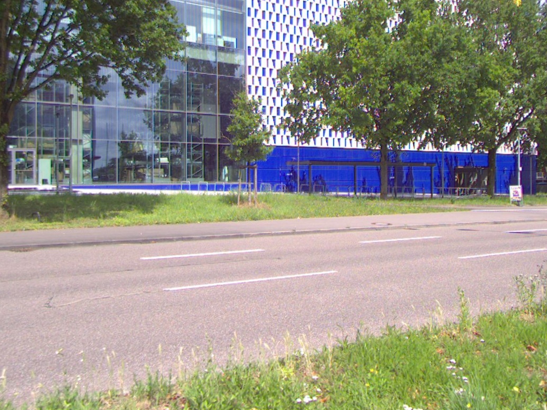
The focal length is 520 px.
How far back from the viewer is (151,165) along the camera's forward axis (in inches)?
1476

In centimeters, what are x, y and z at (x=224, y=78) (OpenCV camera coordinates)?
(-473, -1164, 4935)

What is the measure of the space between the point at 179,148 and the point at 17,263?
3972 cm

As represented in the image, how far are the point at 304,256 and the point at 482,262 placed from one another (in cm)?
310

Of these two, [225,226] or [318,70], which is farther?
[318,70]

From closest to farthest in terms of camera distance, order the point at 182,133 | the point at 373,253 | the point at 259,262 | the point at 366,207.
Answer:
the point at 259,262 < the point at 373,253 < the point at 366,207 < the point at 182,133

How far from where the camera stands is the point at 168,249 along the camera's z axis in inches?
467

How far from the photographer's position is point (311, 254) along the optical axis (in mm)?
10383

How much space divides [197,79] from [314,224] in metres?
36.0

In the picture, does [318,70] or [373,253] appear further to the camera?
[318,70]

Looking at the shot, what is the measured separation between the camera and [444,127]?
36.3 m

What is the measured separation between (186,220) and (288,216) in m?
4.25

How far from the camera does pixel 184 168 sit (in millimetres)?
39041

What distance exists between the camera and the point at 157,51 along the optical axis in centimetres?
1768

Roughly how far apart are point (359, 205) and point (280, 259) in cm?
1503

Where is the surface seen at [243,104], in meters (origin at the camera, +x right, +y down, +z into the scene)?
(-1.34, -4.29, 22.89)

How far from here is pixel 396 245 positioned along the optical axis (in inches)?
470

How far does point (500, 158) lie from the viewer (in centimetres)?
6244

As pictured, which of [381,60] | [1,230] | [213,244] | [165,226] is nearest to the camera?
[213,244]

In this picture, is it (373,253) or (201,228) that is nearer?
(373,253)

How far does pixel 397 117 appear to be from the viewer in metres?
31.0

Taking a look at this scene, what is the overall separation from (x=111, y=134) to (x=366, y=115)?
692 inches

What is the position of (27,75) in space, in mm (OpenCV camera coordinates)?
(-8387, -4235, 17224)
